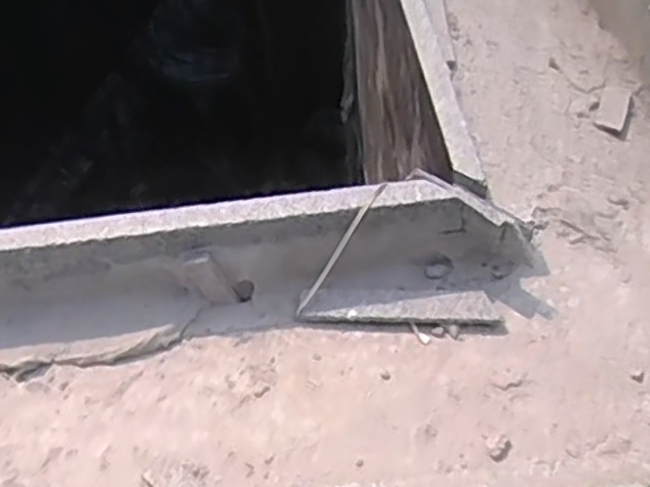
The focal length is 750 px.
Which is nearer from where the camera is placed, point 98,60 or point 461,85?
point 461,85

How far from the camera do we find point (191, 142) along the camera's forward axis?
1.82 metres

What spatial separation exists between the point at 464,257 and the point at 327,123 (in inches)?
51.63

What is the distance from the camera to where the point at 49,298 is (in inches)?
19.59

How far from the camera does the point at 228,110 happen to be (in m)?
1.76

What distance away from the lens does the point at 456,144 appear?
49.1 cm

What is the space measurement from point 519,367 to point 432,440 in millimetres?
72

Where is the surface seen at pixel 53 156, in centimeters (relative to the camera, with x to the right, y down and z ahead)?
(-66.3, -21.2, 180.7)

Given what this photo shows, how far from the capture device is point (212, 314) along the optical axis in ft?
1.62

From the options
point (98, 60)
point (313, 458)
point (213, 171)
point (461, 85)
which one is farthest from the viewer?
point (213, 171)

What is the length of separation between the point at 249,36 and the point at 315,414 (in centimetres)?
130.7

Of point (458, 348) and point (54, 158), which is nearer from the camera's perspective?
point (458, 348)

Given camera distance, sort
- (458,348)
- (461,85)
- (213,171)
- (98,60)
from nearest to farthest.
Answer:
(458,348) → (461,85) → (98,60) → (213,171)

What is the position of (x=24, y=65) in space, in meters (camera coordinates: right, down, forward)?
(-0.672, -0.398, 1.651)

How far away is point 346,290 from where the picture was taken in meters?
0.49

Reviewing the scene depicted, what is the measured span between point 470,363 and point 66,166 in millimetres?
1568

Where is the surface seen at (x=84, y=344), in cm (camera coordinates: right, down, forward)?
(-15.6, 6.6, 48.1)

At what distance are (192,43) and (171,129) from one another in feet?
0.78

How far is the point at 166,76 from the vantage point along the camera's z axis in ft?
5.60

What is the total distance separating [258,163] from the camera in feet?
6.10

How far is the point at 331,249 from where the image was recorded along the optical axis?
48.2cm

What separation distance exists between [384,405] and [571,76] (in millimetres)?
345

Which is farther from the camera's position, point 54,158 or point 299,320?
point 54,158
